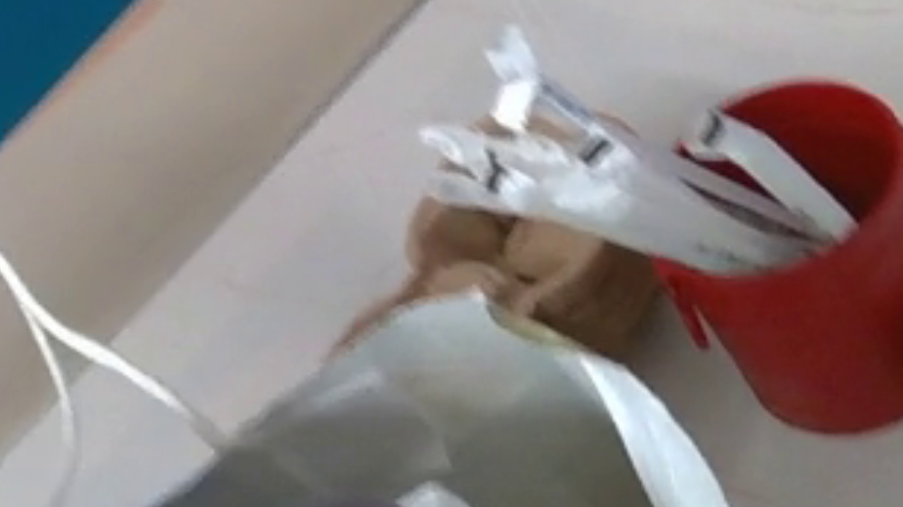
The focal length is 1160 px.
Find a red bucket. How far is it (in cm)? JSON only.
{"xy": [828, 332], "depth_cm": 42.2}
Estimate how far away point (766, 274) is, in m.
0.402
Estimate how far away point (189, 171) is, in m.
0.911
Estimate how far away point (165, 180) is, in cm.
90.2
